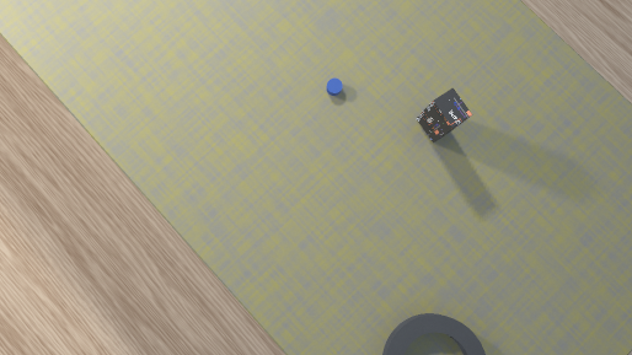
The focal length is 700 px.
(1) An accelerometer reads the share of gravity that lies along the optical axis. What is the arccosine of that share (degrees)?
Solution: around 7 deg
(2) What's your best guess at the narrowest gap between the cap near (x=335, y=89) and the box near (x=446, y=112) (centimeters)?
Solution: around 9.7 cm
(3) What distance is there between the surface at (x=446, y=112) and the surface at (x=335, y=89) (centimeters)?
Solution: around 14.9 cm
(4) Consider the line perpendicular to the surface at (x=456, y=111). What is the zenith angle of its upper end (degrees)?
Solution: around 0 deg
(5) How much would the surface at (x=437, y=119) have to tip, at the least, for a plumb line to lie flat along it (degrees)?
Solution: around 0 deg
